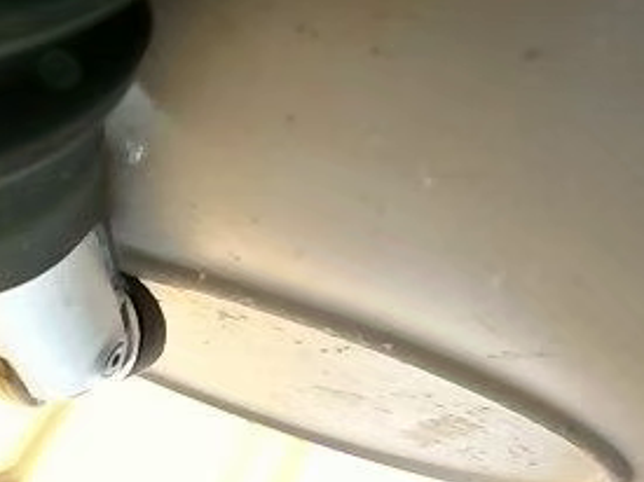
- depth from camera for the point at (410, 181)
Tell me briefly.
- The z-distance from the camera to the point at (410, 181) is 8.8 cm.
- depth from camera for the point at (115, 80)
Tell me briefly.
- The z-distance from the camera to the point at (115, 80) is 7.4 cm.
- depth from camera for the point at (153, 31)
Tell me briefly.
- The z-distance from the camera to the point at (153, 31) is 8.3 cm.
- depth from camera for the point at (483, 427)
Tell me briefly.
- The z-distance from the camera to the point at (483, 427) is 14.1 cm.
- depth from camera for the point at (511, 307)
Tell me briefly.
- The z-distance from the camera to the point at (511, 307) is 9.6 cm.
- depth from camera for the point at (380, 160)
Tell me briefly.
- The z-distance from the camera to the point at (380, 160) is 8.8 cm.
